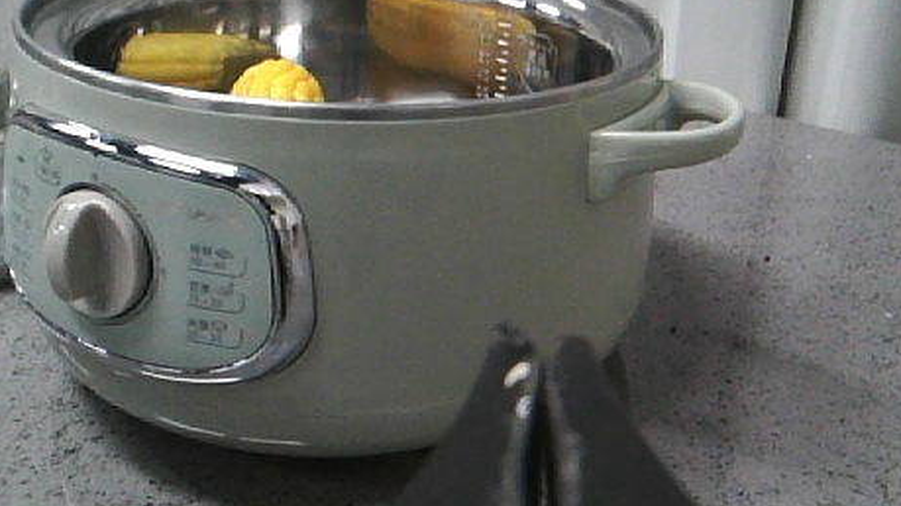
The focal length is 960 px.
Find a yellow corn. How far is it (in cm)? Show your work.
Position in the image: (279, 79)
Opposite edges: (239, 77), (319, 81)
Size in the image = √((319 − 239)² + (81 − 77)²) = 80 px
Physical size ≈ 3.5 cm
Distance from the camera = focal length × physical size ÷ size in the image = 960 × 3.5 ÷ 80 = 42.0 cm
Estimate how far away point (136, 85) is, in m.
0.277
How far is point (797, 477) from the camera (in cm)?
33.9
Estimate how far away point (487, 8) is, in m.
0.464
